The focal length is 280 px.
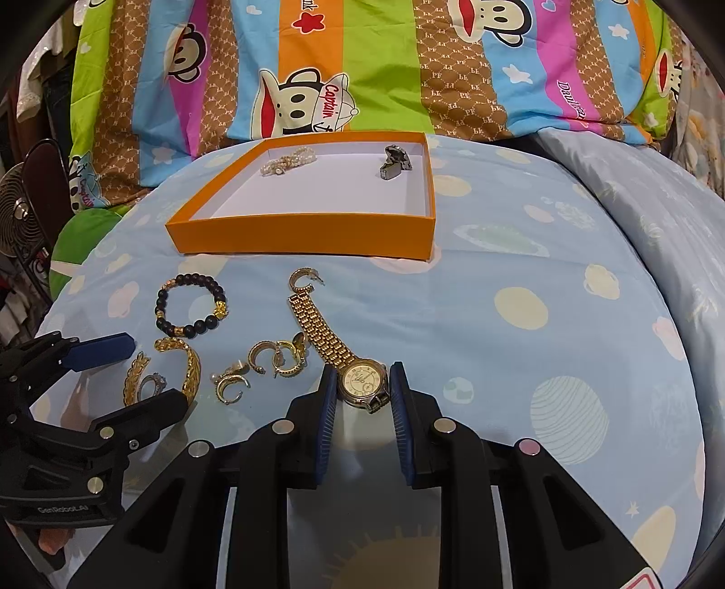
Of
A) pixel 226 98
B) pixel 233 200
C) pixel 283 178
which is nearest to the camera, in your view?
pixel 233 200

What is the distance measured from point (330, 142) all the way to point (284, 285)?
23.1 centimetres

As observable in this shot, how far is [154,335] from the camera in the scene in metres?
0.152

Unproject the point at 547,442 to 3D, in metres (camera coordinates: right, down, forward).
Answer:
(0.082, 0.062, 0.096)

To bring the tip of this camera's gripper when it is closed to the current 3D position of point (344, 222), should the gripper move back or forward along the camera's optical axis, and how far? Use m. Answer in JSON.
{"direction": "forward", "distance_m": 0.032}

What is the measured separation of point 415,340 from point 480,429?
54 millimetres

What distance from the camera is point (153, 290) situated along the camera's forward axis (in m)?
0.181

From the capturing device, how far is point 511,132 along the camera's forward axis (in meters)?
0.357

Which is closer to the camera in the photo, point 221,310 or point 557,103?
point 221,310

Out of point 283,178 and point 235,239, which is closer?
point 235,239

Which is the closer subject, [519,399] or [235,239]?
[519,399]

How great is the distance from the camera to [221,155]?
0.393 metres

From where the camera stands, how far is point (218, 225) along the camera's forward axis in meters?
0.175

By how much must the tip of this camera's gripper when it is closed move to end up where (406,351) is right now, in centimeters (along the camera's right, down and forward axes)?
(1.9, -1.4, 0.5)

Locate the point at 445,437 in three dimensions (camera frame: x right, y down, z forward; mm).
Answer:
(23, 38, 72)

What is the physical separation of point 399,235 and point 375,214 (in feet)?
0.064

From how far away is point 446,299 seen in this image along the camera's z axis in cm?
15.4

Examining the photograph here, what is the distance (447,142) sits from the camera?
339 mm

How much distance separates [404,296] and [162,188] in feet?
1.435

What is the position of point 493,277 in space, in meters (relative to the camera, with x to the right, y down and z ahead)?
(0.081, -0.017, 0.162)

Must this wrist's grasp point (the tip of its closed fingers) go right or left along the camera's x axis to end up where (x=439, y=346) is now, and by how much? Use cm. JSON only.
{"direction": "right", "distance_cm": 3.6}

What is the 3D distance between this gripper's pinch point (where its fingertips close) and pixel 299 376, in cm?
3.2

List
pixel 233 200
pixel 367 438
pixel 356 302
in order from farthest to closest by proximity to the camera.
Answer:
pixel 233 200 > pixel 356 302 > pixel 367 438

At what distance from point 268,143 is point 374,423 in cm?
35.3

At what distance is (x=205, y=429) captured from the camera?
11.1 centimetres

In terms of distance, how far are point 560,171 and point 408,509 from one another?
0.421 meters

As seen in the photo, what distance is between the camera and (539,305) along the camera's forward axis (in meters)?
0.145
